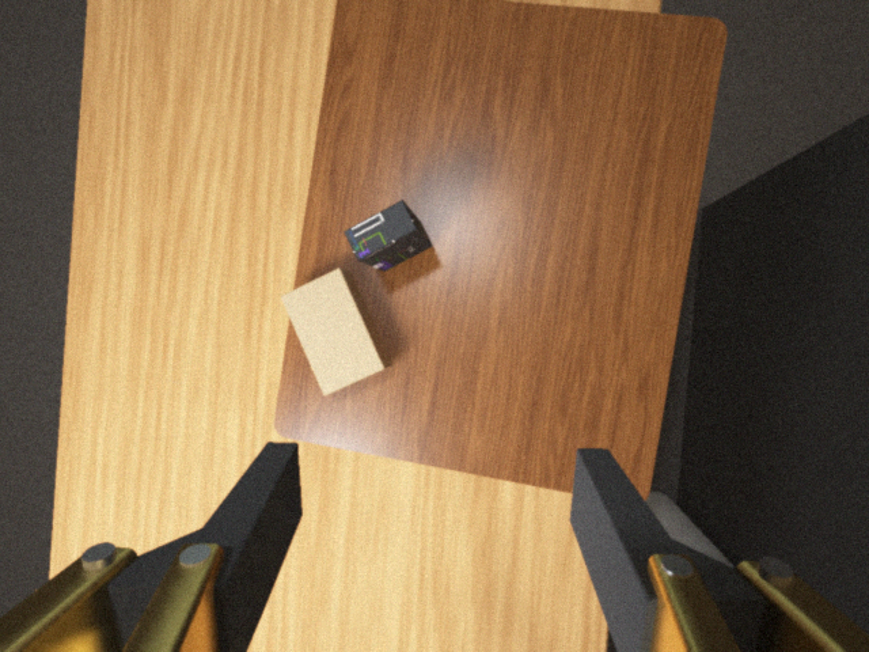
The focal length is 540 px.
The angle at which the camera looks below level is 83 deg.
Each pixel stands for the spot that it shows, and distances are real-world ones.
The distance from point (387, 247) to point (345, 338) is 8.9 cm.
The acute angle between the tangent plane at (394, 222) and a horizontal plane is 0 deg.
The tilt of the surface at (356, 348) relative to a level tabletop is 0 deg.
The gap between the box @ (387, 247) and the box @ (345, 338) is 2.6 cm.
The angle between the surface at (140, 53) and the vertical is 90 deg.
